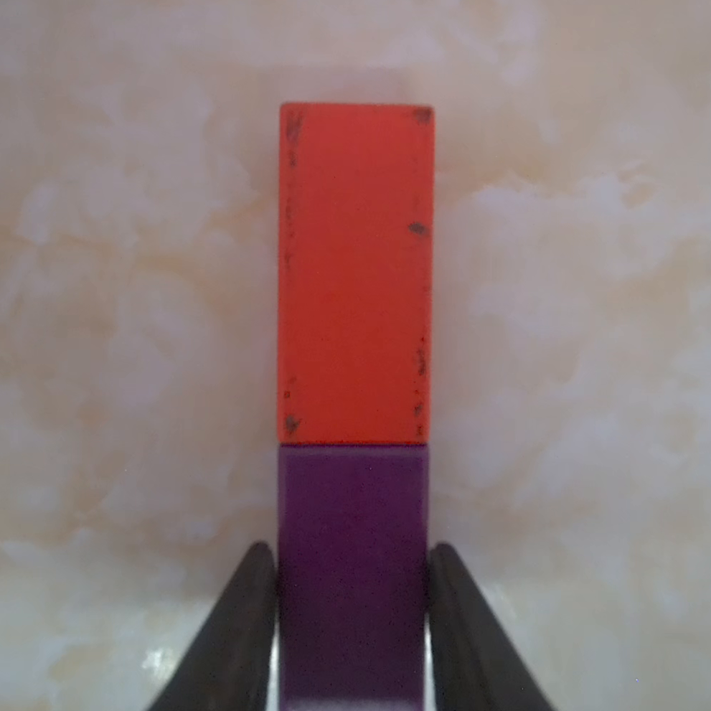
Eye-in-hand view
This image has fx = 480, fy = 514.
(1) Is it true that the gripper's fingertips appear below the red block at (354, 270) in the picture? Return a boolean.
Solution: true
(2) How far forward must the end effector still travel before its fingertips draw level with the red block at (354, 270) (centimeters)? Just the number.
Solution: 2.0
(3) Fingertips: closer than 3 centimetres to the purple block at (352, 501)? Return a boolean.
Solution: true
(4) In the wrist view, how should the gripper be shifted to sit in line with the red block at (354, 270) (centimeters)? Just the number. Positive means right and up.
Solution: (0.1, 5.1)
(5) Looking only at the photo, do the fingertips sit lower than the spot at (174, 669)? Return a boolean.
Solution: false
